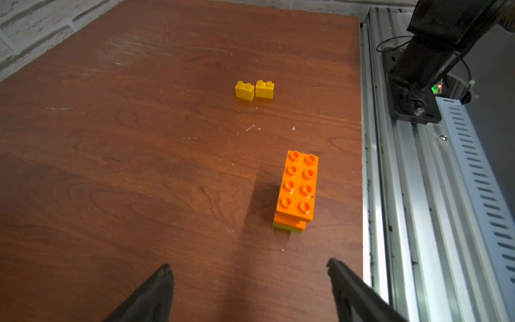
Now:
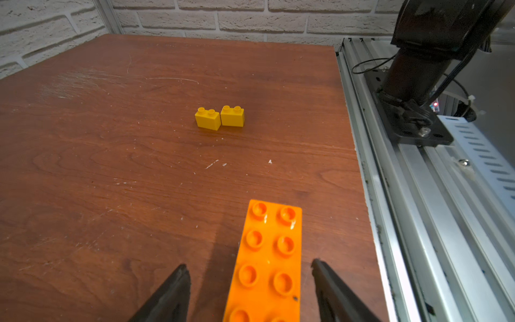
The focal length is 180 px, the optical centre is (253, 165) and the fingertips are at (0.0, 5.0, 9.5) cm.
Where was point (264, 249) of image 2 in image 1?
[296, 175]
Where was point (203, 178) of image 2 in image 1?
[244, 138]
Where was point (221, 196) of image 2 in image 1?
[258, 151]
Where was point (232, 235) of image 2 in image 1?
[267, 177]
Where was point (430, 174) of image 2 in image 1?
[415, 145]
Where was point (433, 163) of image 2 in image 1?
[420, 137]
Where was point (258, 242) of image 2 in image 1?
[294, 171]
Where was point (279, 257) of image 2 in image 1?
[305, 179]
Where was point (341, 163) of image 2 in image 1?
[348, 133]
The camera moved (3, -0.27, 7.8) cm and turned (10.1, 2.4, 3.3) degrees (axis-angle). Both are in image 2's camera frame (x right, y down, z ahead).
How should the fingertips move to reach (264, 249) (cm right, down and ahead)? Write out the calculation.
Same point in image 1: (296, 175)
Lens distortion: small, but non-square pixels can throw off triangulation
Depth by eye ≈ 9.8 cm
Right of the camera ≈ 0.6 cm
Down from the camera ≈ 4.2 cm
Offset = (right, down, depth) - fingertips = (0.6, 4.2, 9.8) - (0.0, 5.0, 9.5) = (0.6, -0.8, 0.3) cm
Would the fingertips close on that exact spot? maybe
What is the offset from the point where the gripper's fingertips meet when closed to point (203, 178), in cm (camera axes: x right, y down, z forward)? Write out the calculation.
Same point in image 1: (244, 138)
Lens distortion: small
Without the rotation = (244, 138) rotated by (-10.1, -2.4, -3.3) degrees = (236, 171)
Disparity in x = 236 - 203 = 33 px
Pixels from centre = 236 - 253 = -17 px
Depth = (focal length × move right - pixels from centre × move ahead) / disparity = (180 × 3 - (-17) × 7.8) / 33 = (540 - (-132.6)) / 33 = 672.6 / 33 = 20.4 cm
Right of the camera ≈ -5.7 cm
Down from the camera ≈ 1.3 cm
Offset = (right, down, depth) - fingertips = (-5.7, 1.3, 20.4) - (0.0, 5.0, 9.5) = (-5.7, -3.7, 10.9) cm
Would the fingertips close on that exact spot? no
